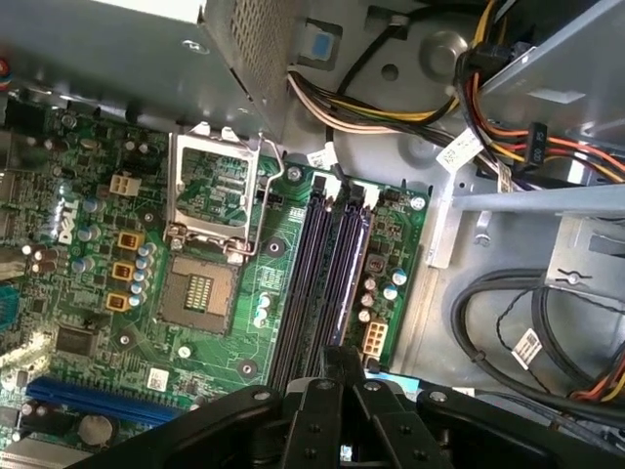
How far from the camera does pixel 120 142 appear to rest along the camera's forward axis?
0.720 feet

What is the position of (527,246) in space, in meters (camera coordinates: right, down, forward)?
(0.131, 0.005, 0.234)

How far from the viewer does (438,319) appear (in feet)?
0.79

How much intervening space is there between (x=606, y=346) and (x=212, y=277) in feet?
0.81

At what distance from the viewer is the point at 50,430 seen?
228 mm

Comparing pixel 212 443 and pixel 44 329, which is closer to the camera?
pixel 212 443

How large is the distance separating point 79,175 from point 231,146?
99mm

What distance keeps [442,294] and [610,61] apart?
0.15 metres

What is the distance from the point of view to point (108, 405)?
22.4cm

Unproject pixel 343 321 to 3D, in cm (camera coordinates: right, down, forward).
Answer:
(1.5, 4.3, 19.8)

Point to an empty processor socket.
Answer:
[199,288]

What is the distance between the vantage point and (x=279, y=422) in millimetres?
104

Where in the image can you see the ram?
(346,275)

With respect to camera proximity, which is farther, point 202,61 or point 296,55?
point 296,55

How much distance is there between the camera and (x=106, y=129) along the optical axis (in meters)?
0.22

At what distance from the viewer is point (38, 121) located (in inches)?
8.44

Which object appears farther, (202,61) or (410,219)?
(410,219)

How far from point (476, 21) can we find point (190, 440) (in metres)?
0.25

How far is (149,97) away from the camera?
0.556ft
